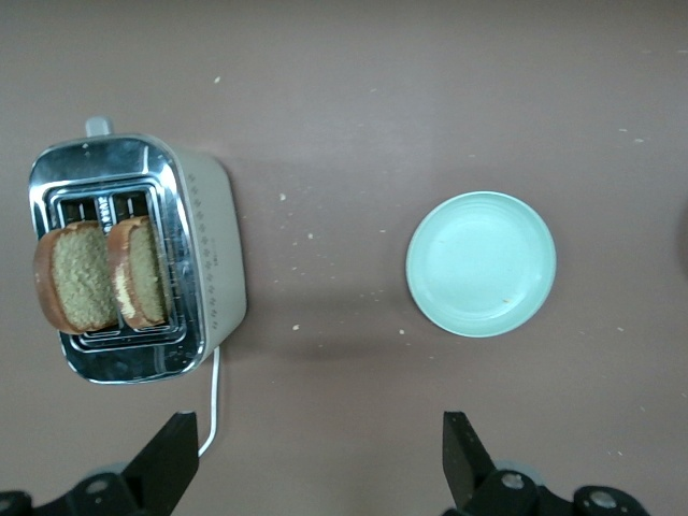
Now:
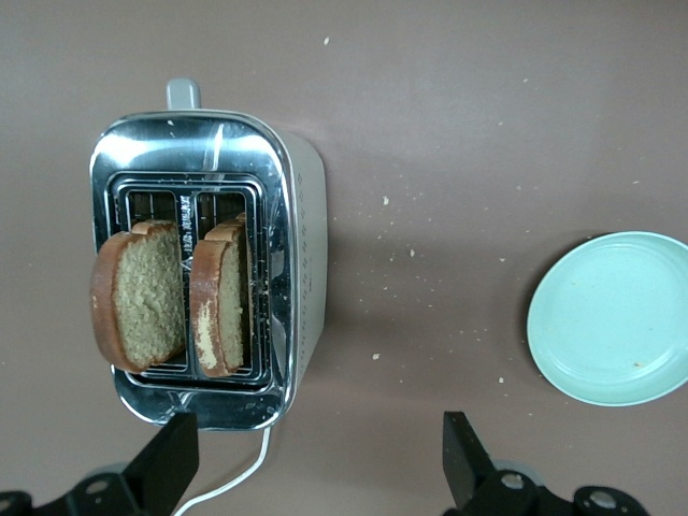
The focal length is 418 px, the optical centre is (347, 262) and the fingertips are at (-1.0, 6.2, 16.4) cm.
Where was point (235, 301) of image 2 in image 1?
[149, 271]
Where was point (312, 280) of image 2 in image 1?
[218, 257]
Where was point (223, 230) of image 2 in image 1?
[134, 219]
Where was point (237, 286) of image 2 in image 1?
[150, 260]
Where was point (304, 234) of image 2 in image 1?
[201, 219]
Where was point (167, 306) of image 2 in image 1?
[100, 285]
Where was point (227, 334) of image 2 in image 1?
[142, 292]
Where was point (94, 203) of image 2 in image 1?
[34, 213]
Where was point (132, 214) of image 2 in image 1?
[65, 218]
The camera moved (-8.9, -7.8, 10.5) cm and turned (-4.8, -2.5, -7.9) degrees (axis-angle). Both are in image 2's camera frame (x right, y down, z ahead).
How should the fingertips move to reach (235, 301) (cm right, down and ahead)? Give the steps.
Match in image 1: (149, 271)
Lens distortion: small
Corrected for the turn = (149, 271) rotated by (4.8, 2.5, 7.9) degrees = (173, 211)
Parallax in y = 211 - 301 = -90 px
Pixels from centre = 211 - 262 = -51 px
Depth = (focal length × move down - pixels from centre × move ahead) / parallax = (418 × (-7.8) - (-51) × 10.5) / (-90) = (-3260.4 - (-535.5)) / (-90) = -2724.9 / (-90) = 30.3 cm
Right of the camera = (x - centre x) × depth / focal length = (235 - 347) × 30.3 / 418 = -8.1 cm
Down from the camera = (y - centre y) × depth / focal length = (301 - 262) × 30.3 / 418 = 2.8 cm
From the fingertips = (right, down, depth) - fingertips = (-8.1, 2.8, 30.3) - (-1.0, 6.2, 16.4) = (-7.1, -3.4, 13.9) cm
Between the fingers? no
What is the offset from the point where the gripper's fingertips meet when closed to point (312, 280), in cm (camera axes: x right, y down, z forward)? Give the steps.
Match in image 1: (218, 257)
Lens distortion: small
Corrected for the turn = (218, 257) rotated by (4.8, 2.5, 7.9) degrees = (241, 206)
Parallax in y = 206 - 280 = -74 px
Pixels from centre = 206 - 262 = -56 px
Depth = (focal length × move down - pixels from centre × move ahead) / parallax = (418 × (-7.8) - (-56) × 10.5) / (-74) = (-3260.4 - (-588)) / (-74) = -2672.4 / (-74) = 36.1 cm
Right of the camera = (x - centre x) × depth / focal length = (312 - 347) × 36.1 / 418 = -3.0 cm
Down from the camera = (y - centre y) × depth / focal length = (280 - 262) × 36.1 / 418 = 1.6 cm
From the fingertips = (right, down, depth) - fingertips = (-3.0, 1.6, 36.1) - (-1.0, 6.2, 16.4) = (-2.0, -4.6, 19.7) cm
Between the fingers? no
